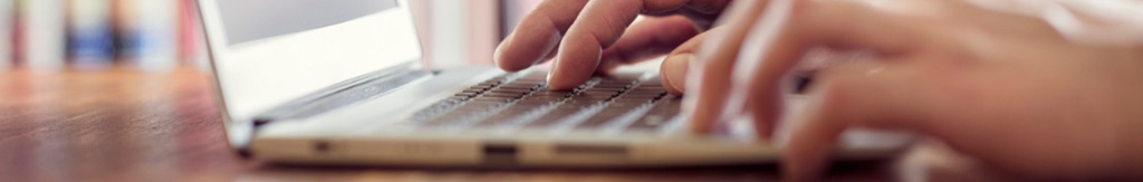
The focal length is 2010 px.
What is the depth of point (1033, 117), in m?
0.599
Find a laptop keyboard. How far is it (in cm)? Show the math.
Position in the image: (555, 104)
Edge pixels: (415, 114), (680, 102)
Apparent span = sqrt((680 - 415)^2 + (114 - 102)^2) = 265 px
Real span: about 9.8 cm
Distance = focal length * real span / apparent span = 2010 * 9.8 / 265 = 74.3 cm
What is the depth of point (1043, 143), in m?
0.600
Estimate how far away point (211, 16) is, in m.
0.747
